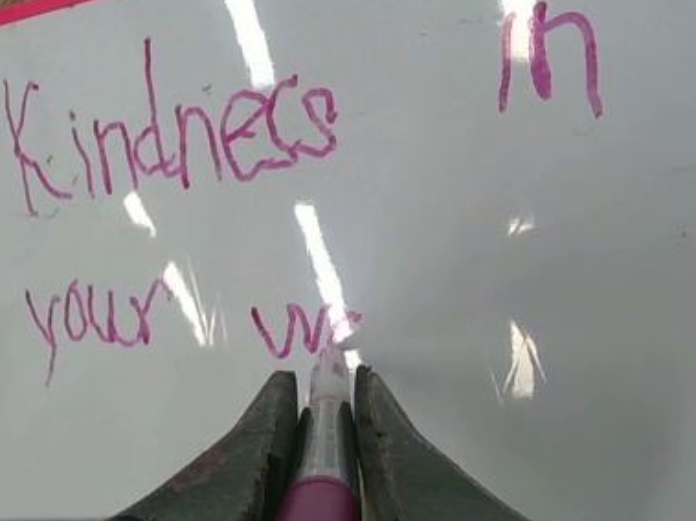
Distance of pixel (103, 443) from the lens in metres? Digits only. 0.276
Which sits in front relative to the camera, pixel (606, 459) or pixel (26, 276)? pixel (606, 459)
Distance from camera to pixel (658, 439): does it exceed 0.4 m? No.
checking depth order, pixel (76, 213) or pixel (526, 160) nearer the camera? pixel (526, 160)
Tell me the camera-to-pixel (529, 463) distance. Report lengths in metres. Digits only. 0.194
